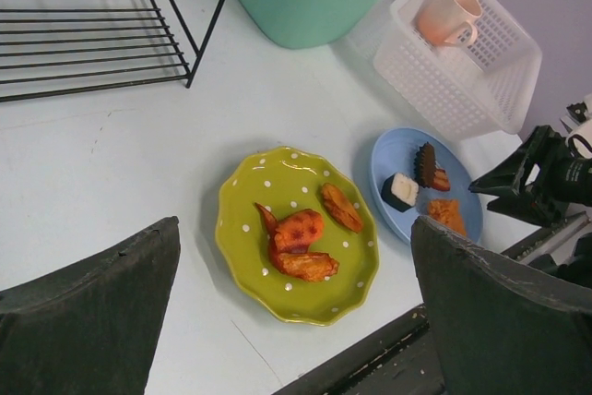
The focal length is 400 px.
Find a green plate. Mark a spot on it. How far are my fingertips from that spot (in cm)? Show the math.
Where the fingertips would meet: pixel (294, 225), depth ≈ 14.9 cm
Green plate: pixel (278, 178), depth ≈ 45.3 cm
Ahead = object depth − fingertip depth = 45.3 − 14.9 = 30.4 cm
Right of the fingertips ≈ -2.2 cm
Down from the fingertips ≈ -1.4 cm
Total distance = √(ahead² + right² + down²) = √(30.4² + (-2.2)² + (-1.4)²) = 30.5 cm
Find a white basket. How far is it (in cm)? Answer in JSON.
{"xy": [424, 74], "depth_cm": 57.4}
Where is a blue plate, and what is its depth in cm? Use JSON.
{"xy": [397, 145], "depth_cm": 57.6}
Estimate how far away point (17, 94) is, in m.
0.364
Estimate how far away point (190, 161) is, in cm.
42.0
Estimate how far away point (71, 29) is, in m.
0.420
